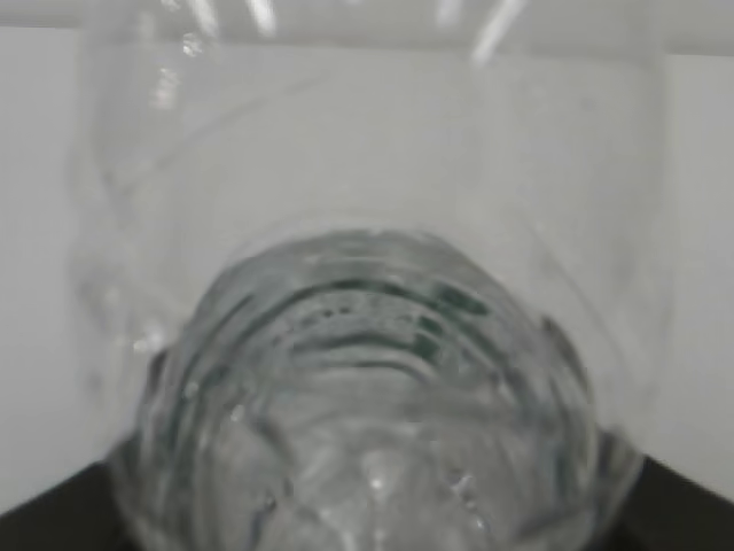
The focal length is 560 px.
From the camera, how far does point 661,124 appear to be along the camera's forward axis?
0.959 feet

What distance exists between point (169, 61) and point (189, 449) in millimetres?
334

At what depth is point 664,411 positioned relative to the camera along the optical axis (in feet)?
0.542

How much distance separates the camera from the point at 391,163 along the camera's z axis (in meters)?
0.277

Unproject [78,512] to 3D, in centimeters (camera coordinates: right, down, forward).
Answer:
(-3.4, 3.0, 6.6)

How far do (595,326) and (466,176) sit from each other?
0.332ft

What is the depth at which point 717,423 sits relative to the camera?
0.162 meters

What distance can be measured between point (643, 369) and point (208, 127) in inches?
9.41

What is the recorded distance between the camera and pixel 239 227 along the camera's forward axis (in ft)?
0.811

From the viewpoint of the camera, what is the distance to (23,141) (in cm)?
28.8

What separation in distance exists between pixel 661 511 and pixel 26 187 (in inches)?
10.91

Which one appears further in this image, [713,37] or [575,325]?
[713,37]

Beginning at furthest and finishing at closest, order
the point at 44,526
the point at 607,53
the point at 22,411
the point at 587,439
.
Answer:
the point at 607,53 > the point at 22,411 > the point at 587,439 > the point at 44,526

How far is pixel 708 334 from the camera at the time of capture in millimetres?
186

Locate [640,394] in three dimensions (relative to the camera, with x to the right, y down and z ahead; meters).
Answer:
(0.082, 0.042, 0.172)

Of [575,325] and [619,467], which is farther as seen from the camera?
[575,325]

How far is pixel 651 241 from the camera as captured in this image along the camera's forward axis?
22.4 centimetres

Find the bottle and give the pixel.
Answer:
(367, 380)
